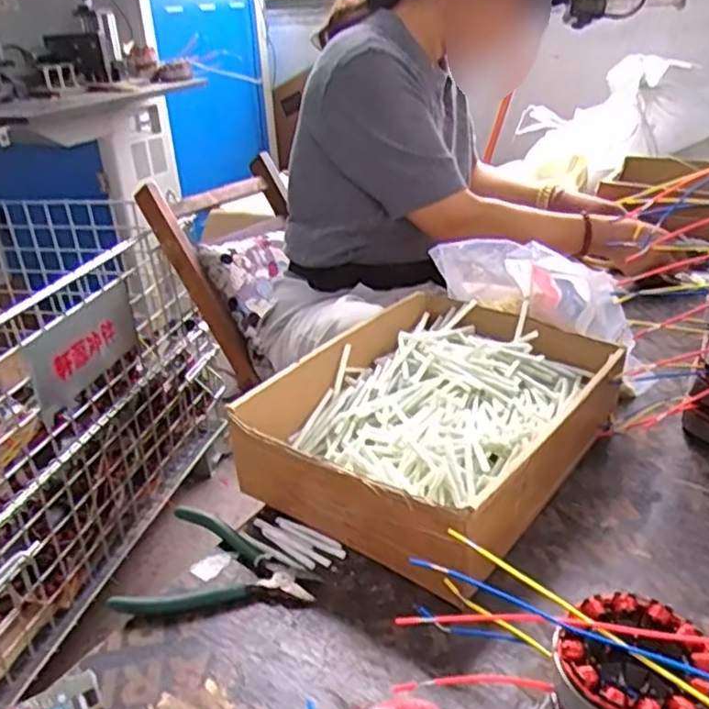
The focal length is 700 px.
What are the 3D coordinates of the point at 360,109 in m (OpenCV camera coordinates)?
(0.009, -0.326, 0.931)

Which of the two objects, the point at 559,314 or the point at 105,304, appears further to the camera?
the point at 105,304

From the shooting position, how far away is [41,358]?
1011 millimetres

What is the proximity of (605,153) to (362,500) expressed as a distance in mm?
1115

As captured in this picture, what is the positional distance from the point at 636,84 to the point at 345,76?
2.447 feet

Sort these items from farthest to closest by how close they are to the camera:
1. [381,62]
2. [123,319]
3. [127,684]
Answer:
[123,319], [381,62], [127,684]

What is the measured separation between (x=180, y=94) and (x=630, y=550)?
5.458 ft

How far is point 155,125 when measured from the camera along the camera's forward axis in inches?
73.16

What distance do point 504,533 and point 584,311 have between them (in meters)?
0.305

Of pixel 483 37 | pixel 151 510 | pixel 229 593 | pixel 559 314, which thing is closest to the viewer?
pixel 229 593

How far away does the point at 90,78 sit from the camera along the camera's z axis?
1.634 m

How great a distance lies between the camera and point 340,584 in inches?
21.05

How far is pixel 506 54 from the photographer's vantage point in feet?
3.630

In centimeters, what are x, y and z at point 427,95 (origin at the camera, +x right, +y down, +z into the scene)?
(10.1, -35.5, 95.9)

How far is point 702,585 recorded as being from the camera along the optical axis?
20.76 inches

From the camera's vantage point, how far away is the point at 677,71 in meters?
1.395

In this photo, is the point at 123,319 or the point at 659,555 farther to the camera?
the point at 123,319

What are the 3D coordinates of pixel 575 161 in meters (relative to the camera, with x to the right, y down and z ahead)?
(0.436, -0.380, 1.377)

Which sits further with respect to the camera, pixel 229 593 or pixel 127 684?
pixel 229 593

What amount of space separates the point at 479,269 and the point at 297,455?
0.330 metres

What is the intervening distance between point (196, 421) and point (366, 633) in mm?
1018

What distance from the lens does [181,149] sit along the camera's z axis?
6.439 feet

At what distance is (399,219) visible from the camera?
1009 millimetres
